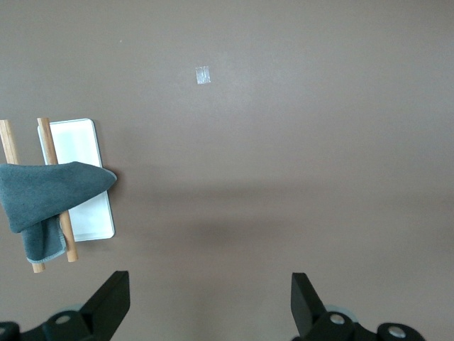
Align with the cloth at (x=35, y=192): left or right? Answer in a sentence.

Compared with the jaws, the cloth at (x=35, y=192) is off to the left.

How much does the wrist need to advance for the fingertips to be even with the cloth at (x=35, y=192)? Answer in a sentence.

Measured along the approach axis, the fingertips are short of the cloth at (x=35, y=192) by 9.7 inches.

